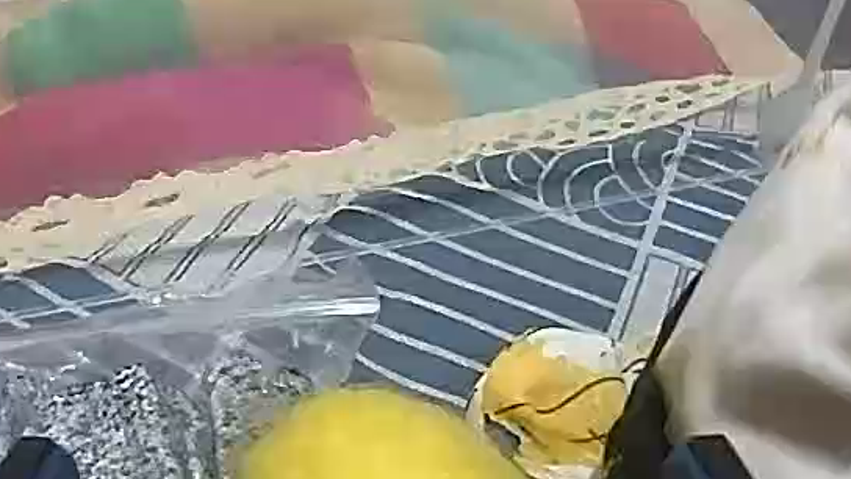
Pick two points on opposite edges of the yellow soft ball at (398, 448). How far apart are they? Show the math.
True size ~ 3.6 cm
Opposite edges: (239, 459), (491, 442)
Size in pixels = sqrt((491 - 239)**2 + (459 - 442)**2) = 253 px
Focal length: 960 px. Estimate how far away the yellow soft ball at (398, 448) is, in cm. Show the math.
Depth = focal length * true size / size in pixels = 960 * 3.6 / 253 = 13.7 cm
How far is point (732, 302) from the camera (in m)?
0.118
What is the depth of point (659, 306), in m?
0.216
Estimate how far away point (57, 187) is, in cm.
19.8
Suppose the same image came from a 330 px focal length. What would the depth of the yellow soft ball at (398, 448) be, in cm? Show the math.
Depth = focal length * true size / size in pixels = 330 * 3.6 / 253 = 4.7 cm
